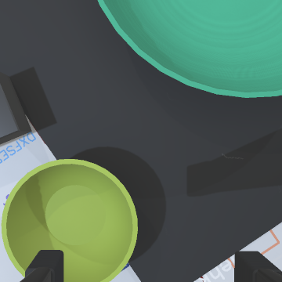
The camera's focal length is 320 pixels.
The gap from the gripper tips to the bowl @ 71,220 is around 11.3 cm.
